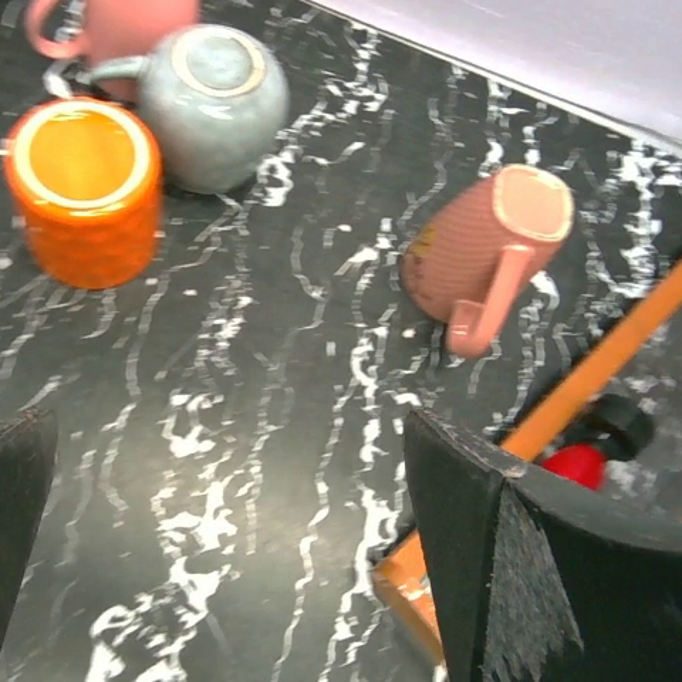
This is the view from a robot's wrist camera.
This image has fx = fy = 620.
Query: Stitching this image onto the right end of a panorama, would the salmon mug located at [486, 242] sit nearer the stitch line than the far edge? Answer in JSON.
Result: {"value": "no"}
Query: If you stood facing the lens, would the grey mug located at [213, 104] be on your right compared to the salmon mug located at [486, 242]? Answer in JSON.
Result: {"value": "yes"}
Query: Pulling the grey mug located at [213, 104] toward the side edge of the photo it's farthest from: right or left? Answer in JSON.
Result: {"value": "right"}
Query: If the photo were read like a map with north at the top, which of the salmon mug located at [486, 242] or the grey mug located at [213, 104] would be further south? Answer in JSON.
Result: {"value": "the salmon mug"}
